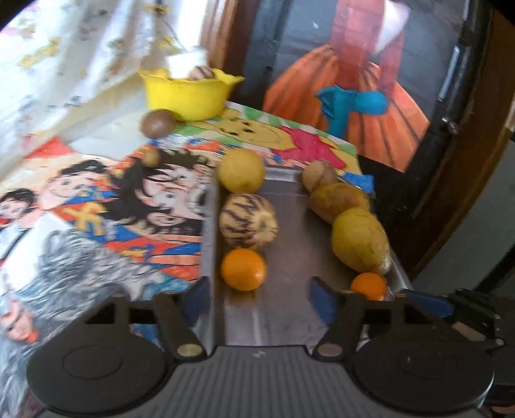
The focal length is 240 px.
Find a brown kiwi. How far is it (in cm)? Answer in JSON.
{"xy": [158, 123], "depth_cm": 34.0}
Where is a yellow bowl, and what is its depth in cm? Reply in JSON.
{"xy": [201, 99], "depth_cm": 38.9}
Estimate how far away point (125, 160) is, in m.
0.292
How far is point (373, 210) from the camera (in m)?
0.320
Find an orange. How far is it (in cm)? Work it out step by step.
Location: (244, 269)
Edges: (220, 269), (266, 269)
Apparent size = 266 − 220 = 46 px
Actual size ≈ 3.5 cm
Distance = focal length × actual size / apparent size = 240 × 3.5 / 46 = 18.3 cm
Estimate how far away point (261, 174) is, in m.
0.272
